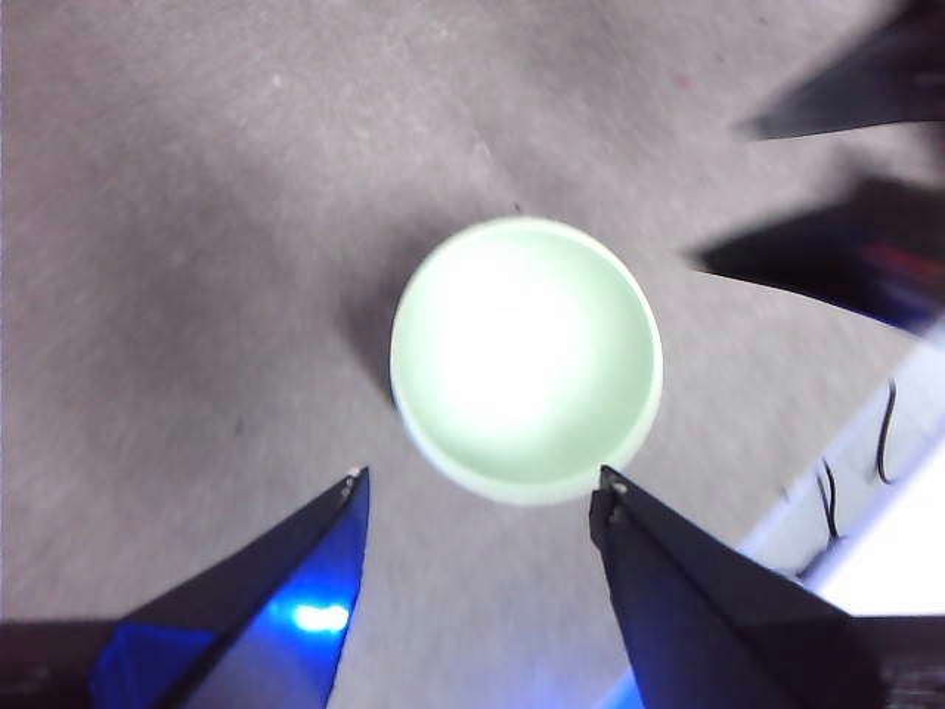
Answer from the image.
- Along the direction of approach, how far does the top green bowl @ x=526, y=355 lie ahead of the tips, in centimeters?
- 27.5 centimeters.
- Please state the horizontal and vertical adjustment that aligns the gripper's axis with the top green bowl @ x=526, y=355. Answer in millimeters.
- Right: 27 millimeters and down: 74 millimeters.
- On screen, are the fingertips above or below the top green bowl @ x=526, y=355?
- Below.
